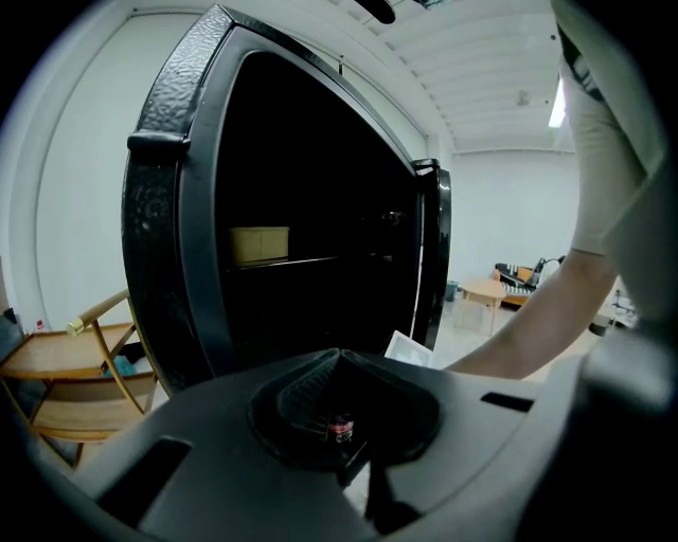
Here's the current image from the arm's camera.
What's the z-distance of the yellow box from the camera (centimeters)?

approximately 21.1 cm

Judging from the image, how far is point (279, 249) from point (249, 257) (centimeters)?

approximately 4.8 cm

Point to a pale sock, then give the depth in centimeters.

I can't find the pale sock in this picture.

